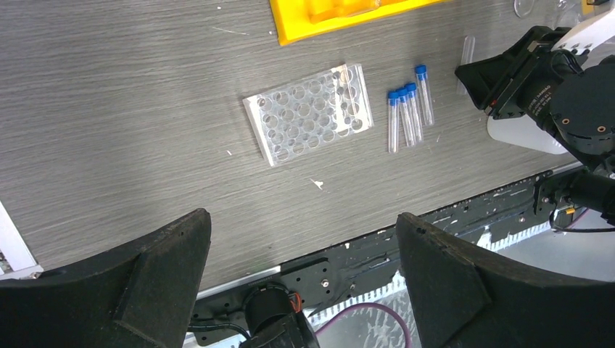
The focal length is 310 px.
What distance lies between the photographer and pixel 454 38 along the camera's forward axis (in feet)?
1.349

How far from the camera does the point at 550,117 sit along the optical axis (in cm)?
30.7

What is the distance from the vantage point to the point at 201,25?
12.19 inches

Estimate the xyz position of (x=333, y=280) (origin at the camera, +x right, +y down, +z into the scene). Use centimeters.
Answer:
(4.0, 15.5, 46.6)

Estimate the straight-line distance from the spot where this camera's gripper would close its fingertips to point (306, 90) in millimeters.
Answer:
229

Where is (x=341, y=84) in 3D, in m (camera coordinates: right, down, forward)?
(0.039, -0.102, 0.349)

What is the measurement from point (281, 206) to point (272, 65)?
0.562 feet

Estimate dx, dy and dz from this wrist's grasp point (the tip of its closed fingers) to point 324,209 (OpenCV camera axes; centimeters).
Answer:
(2.6, 2.7, 27.7)

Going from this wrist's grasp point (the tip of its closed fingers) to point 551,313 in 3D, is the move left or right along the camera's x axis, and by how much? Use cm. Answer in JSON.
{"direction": "right", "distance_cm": 4.5}

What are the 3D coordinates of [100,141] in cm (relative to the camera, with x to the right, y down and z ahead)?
(-20.8, -3.5, 31.2)

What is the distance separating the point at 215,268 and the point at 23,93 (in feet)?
0.871

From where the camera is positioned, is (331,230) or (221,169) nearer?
(221,169)

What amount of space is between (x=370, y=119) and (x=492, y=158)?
269 millimetres

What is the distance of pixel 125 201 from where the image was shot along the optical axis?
0.338 m

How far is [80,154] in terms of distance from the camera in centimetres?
31.0

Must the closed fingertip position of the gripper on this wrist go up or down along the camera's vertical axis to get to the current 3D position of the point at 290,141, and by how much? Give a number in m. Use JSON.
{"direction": "up", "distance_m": 0.056}

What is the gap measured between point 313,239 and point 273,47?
0.828 feet

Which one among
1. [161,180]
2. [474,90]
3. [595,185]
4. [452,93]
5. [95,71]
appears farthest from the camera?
[595,185]

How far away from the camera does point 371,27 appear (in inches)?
14.52

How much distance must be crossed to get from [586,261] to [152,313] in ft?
3.050

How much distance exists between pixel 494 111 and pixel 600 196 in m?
0.351

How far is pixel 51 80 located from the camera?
0.284 meters

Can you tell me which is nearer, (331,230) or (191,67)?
(191,67)

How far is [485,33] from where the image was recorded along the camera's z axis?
42.5 cm

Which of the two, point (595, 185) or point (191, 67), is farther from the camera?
point (595, 185)

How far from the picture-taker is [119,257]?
0.285 ft

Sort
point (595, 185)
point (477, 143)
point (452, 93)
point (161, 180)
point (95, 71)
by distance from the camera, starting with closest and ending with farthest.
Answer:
1. point (95, 71)
2. point (161, 180)
3. point (452, 93)
4. point (477, 143)
5. point (595, 185)
